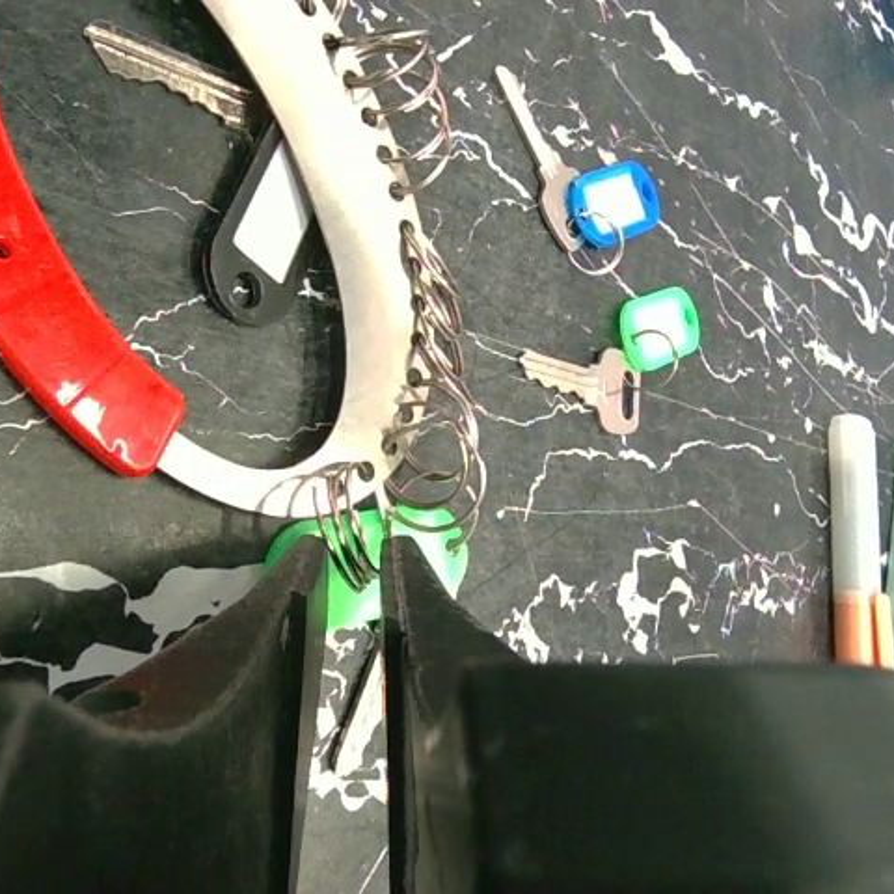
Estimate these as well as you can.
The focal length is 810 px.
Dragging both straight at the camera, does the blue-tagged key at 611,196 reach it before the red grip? no
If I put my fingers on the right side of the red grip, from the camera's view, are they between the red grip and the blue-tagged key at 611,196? yes
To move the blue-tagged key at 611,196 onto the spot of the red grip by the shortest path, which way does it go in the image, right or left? left
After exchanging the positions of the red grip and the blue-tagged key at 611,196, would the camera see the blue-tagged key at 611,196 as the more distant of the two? no
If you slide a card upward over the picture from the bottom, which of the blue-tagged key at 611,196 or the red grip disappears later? the blue-tagged key
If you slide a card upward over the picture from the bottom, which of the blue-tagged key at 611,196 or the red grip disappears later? the blue-tagged key
